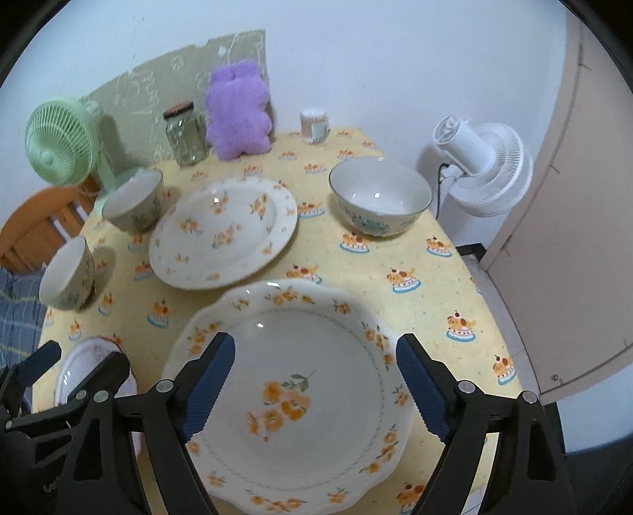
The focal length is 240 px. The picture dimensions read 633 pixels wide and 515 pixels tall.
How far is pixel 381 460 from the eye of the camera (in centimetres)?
13.9

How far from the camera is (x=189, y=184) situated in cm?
40.9

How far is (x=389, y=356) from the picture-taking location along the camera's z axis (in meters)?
0.192

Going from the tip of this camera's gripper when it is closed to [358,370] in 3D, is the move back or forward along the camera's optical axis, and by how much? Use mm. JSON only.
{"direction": "forward", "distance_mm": 73}

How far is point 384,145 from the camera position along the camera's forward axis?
0.609 m

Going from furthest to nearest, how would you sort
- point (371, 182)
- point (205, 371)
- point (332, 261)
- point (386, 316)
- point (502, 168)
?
1. point (502, 168)
2. point (371, 182)
3. point (332, 261)
4. point (386, 316)
5. point (205, 371)

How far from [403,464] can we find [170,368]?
22.1cm

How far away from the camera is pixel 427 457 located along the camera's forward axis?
153mm

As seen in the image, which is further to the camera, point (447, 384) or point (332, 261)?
point (332, 261)

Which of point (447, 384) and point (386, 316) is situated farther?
point (386, 316)

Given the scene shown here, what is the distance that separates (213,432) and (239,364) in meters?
0.070

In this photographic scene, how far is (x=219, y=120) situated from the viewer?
1.294ft

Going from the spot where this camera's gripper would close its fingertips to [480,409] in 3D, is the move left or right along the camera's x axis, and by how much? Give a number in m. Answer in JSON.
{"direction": "right", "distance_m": 0.052}

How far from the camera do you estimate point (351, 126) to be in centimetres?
54.3

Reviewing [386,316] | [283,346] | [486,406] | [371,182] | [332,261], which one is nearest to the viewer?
[486,406]

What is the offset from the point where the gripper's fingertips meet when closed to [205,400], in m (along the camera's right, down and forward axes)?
(-0.041, 0.010, -0.055)

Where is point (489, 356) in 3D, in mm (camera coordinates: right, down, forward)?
(191, 93, 205)

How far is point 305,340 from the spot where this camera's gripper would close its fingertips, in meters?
0.091

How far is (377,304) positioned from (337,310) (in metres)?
0.054

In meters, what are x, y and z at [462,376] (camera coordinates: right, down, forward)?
(0.150, 0.106, 0.197)

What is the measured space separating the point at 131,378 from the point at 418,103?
803 mm

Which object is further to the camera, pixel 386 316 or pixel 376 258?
pixel 376 258

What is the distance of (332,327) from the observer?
220mm

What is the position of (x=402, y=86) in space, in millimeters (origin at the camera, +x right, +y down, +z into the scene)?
(228, -477, 465)

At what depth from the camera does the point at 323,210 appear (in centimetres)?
34.3

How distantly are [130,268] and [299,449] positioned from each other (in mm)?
332

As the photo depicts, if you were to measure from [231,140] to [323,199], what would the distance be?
0.243m
